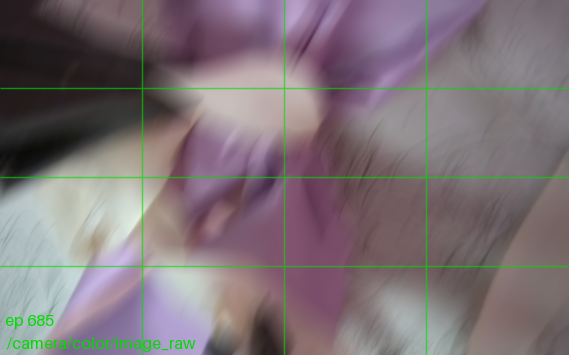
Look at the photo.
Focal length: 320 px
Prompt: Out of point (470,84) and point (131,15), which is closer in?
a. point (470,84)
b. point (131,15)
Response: a

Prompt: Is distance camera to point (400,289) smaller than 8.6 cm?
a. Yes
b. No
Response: b

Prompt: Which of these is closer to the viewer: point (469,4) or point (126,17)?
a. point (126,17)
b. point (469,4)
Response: b

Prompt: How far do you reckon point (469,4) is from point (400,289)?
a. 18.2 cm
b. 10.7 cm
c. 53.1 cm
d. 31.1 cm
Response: b

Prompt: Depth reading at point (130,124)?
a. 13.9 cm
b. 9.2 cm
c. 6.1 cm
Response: b

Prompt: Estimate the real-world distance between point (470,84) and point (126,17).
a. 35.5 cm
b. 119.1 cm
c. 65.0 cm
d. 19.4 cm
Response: d

